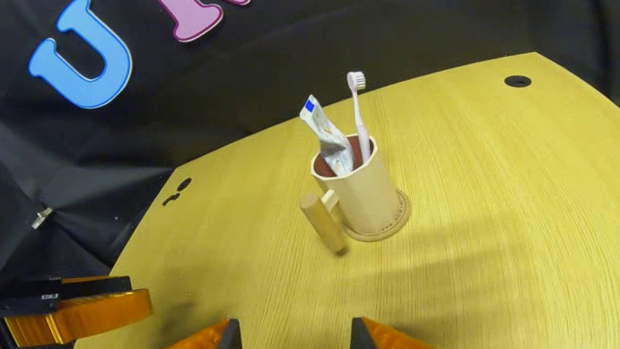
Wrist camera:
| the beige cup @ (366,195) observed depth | 29.5 cm |
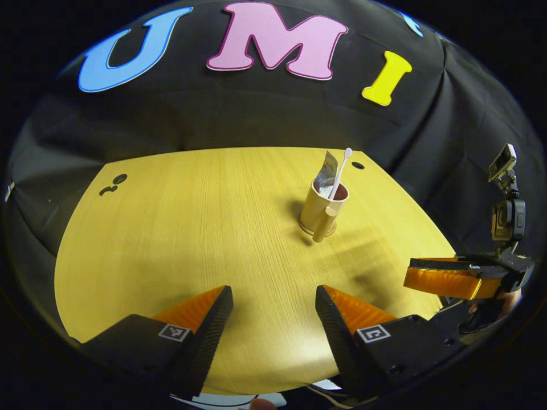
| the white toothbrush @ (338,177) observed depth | 30.5 cm |
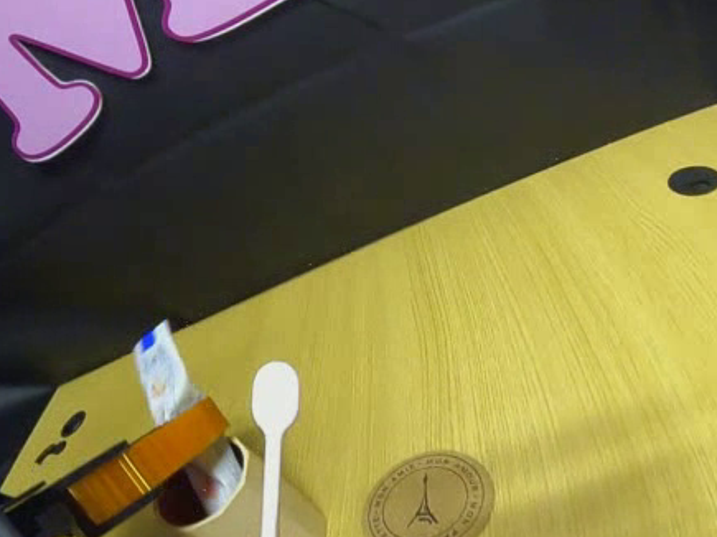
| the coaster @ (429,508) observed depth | 30.3 cm |
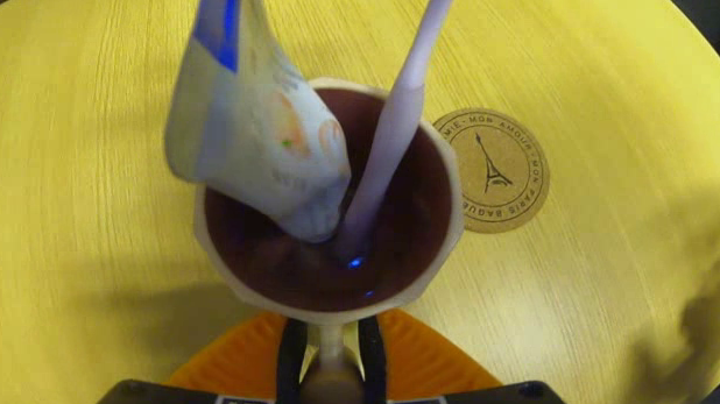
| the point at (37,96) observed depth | 21.6 cm |
